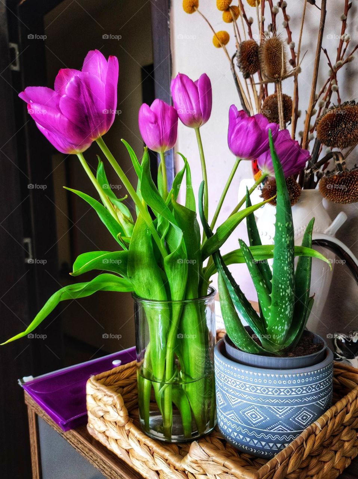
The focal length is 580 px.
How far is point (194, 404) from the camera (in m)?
0.74
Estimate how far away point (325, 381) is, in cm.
67.5
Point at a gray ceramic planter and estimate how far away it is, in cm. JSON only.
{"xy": [269, 402], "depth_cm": 66.2}
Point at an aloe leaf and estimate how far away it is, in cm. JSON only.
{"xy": [282, 258], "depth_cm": 64.6}
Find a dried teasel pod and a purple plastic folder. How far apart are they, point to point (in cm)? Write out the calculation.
Dried teasel pod: at (273, 59), depth ≈ 98.0 cm
Purple plastic folder: at (71, 388), depth ≈ 93.3 cm
Offset in the image plane ≈ 64.0 cm
Depth offset = 98.0 - 93.3 = 4.7 cm
Straight-line distance = √(offset in the image plane² + depth offset²) = √(64.0² + 4.7²) = 64.2 cm
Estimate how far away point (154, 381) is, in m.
0.75
